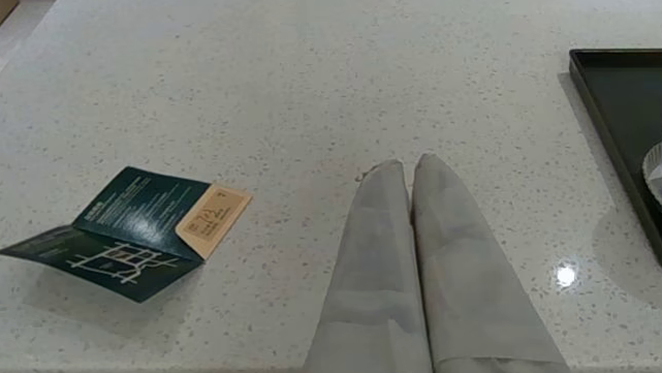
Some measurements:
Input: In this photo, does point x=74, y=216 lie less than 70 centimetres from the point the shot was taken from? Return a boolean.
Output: true
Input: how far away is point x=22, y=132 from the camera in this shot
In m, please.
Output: roughly 0.512 metres
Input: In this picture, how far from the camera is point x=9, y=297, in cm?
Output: roughly 38.8 centimetres
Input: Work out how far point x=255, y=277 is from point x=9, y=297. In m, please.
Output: roughly 0.141 metres
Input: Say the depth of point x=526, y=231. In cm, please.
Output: roughly 41.8 centimetres
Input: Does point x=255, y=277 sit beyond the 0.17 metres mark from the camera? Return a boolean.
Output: true
